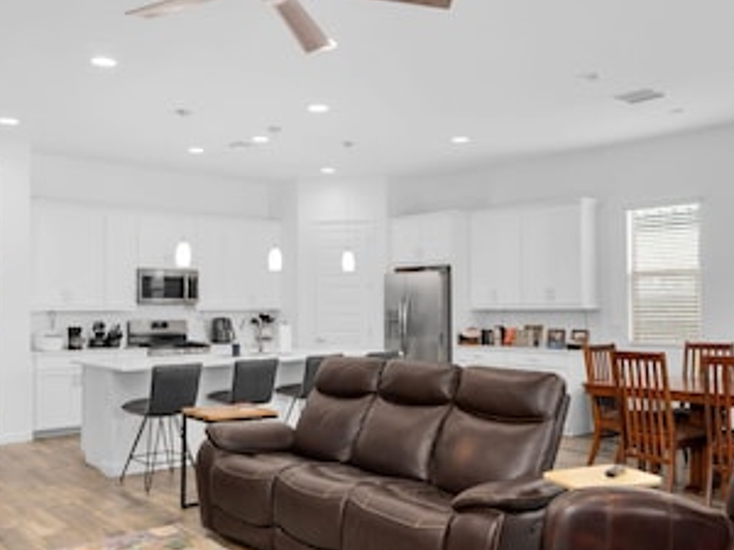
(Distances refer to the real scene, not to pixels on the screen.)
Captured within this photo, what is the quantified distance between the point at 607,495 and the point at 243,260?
715cm

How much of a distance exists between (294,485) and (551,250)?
4850mm

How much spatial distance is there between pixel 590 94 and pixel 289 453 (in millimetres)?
3454

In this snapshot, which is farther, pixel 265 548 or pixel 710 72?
pixel 710 72

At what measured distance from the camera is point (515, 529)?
2936 mm

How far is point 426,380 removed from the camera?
396 cm

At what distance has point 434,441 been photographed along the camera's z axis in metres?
3.76

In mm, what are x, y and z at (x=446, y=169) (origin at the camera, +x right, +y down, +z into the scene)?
(919, -1215, 8952)

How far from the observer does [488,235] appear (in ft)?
27.5

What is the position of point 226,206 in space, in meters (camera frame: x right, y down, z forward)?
(-1.74, -0.84, 9.54)

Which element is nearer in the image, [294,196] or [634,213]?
[634,213]

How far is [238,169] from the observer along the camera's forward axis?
8.90 meters

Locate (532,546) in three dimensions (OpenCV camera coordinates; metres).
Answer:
(0.65, 1.08, 3.04)

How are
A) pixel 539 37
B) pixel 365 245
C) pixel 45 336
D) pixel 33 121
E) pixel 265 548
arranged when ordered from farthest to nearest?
pixel 365 245
pixel 45 336
pixel 33 121
pixel 539 37
pixel 265 548

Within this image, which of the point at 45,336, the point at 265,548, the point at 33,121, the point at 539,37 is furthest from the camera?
the point at 45,336

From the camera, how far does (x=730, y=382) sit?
4.76m

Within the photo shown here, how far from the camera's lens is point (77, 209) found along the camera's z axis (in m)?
7.95

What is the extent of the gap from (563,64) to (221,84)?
91.8 inches

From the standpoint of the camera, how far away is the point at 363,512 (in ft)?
10.8

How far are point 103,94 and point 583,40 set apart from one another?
338 centimetres

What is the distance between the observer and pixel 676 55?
15.9ft

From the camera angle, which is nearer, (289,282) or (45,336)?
(45,336)

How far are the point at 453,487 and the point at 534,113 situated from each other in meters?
3.75
